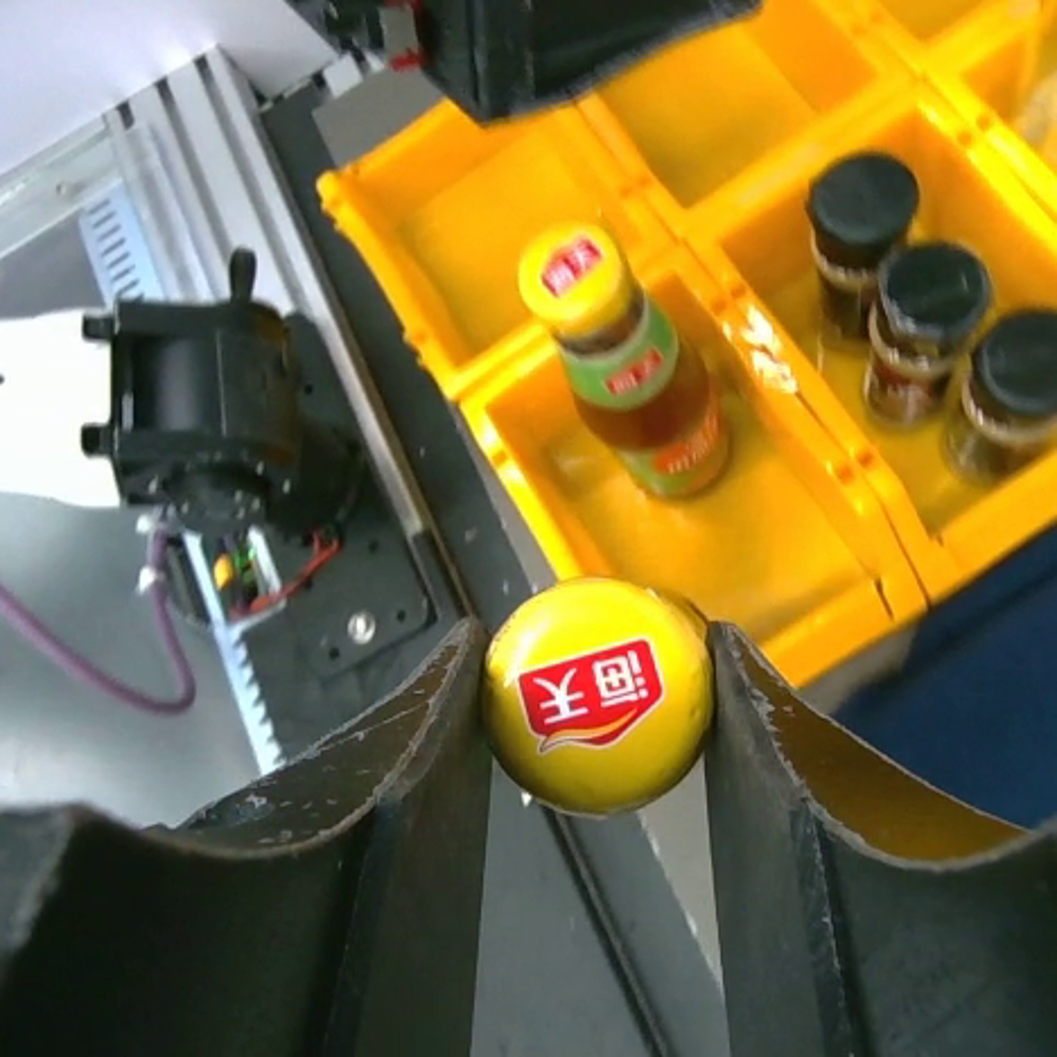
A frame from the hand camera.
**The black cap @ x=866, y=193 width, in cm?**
4.2 cm

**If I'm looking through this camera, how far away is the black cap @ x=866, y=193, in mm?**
329 mm

